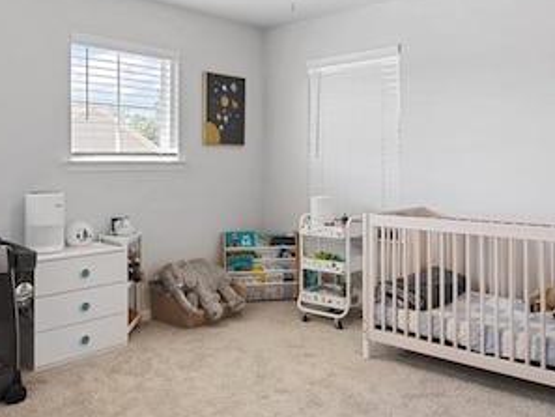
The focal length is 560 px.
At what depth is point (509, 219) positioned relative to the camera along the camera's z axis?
11.4 ft

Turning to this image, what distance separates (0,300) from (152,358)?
909 millimetres

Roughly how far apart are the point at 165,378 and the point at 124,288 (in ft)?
2.35

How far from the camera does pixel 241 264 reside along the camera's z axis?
15.2 feet

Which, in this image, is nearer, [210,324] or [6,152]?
[6,152]

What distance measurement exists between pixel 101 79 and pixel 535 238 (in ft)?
9.52

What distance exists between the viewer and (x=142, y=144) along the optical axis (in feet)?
13.6

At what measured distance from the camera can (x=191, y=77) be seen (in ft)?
14.3

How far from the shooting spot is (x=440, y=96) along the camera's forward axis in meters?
3.82

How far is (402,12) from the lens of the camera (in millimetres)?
3943

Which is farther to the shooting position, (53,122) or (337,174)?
(337,174)

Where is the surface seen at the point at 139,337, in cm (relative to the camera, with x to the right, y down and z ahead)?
(-90, 82, 370)

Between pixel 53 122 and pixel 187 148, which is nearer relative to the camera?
pixel 53 122

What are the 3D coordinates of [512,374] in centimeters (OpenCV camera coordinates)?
(116, 81, 285)

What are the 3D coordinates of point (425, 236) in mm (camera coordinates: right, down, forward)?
(889, 159, 3410)

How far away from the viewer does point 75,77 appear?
3.70m

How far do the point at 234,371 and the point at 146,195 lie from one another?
5.21ft

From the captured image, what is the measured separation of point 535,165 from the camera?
343cm

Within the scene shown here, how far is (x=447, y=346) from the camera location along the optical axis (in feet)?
10.0

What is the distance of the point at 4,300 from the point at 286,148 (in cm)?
262

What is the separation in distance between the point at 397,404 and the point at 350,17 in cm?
285
